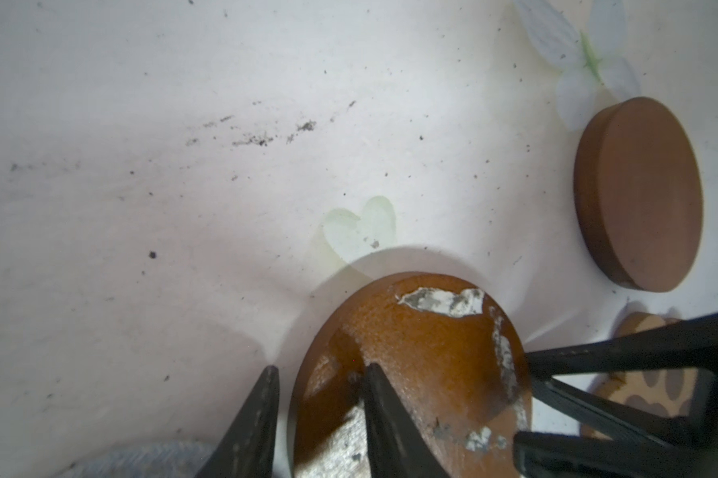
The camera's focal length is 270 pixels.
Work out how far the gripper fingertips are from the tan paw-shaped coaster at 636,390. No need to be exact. 19 cm from the fingertips.
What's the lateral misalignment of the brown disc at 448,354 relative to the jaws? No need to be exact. Roughly 5 cm to the right.
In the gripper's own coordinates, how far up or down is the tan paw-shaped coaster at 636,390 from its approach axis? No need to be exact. You'd move 6 cm down.
